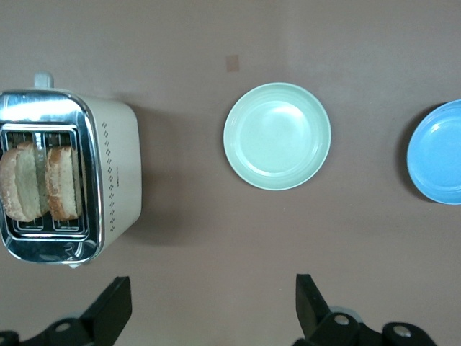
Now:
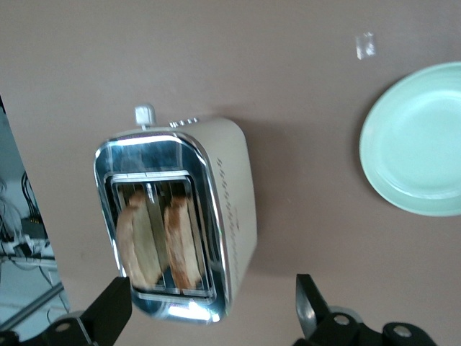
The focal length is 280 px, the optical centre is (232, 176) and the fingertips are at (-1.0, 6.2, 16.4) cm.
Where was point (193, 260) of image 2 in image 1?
[71, 198]
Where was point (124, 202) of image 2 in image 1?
[12, 148]
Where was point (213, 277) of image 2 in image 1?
[88, 219]
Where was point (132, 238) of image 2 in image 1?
[14, 170]
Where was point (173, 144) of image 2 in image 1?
[63, 101]
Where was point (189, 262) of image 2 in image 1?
[66, 196]
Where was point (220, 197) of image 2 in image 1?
[100, 150]
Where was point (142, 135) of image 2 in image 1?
[37, 92]
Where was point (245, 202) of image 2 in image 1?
[130, 170]
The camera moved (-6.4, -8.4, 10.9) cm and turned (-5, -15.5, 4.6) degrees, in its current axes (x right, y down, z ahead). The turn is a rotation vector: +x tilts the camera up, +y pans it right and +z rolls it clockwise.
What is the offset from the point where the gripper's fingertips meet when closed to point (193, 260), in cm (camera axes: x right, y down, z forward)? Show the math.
Match in image 1: (71, 198)
Lens distortion: small
Corrected for the turn = (71, 198) rotated by (5, 15.5, -4.6) degrees = (162, 181)
Disparity in y = 181 - 260 = -79 px
Pixels from centre = 181 - 176 = 5 px
Depth = (focal length * move down - pixels from centre * move ahead) / disparity = (280 * (-8.4) - 5 * 10.9) / (-79) = (-2352 - 54.5) / (-79) = -2406.5 / (-79) = 30.5 cm
Right of the camera = (x - centre x) * depth / focal length = (193 - 232) * 30.5 / 280 = -4.2 cm
Down from the camera = (y - centre y) * depth / focal length = (260 - 176) * 30.5 / 280 = 9.2 cm
Offset = (right, down, depth) - fingertips = (-4.2, 9.2, 30.5) - (-1.0, 6.2, 16.4) = (-3.2, 3.0, 14.1) cm
Would closing now pinch that exact spot? no
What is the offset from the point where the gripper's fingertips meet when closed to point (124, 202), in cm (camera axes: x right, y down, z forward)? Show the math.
Match in image 1: (12, 148)
Lens distortion: small
Corrected for the turn = (12, 148) rotated by (5, 15.5, -4.6) degrees = (112, 142)
Disparity in y = 142 - 202 = -60 px
Pixels from centre = 142 - 176 = -34 px
Depth = (focal length * move down - pixels from centre * move ahead) / disparity = (280 * (-8.4) - (-34) * 10.9) / (-60) = (-2352 - (-370.6)) / (-60) = -1981.4 / (-60) = 33.0 cm
Right of the camera = (x - centre x) * depth / focal length = (124 - 232) * 33.0 / 280 = -12.7 cm
Down from the camera = (y - centre y) * depth / focal length = (202 - 176) * 33.0 / 280 = 3.1 cm
Offset = (right, down, depth) - fingertips = (-12.7, 3.1, 33.0) - (-1.0, 6.2, 16.4) = (-11.7, -3.1, 16.6) cm
Would closing now pinch that exact spot? no
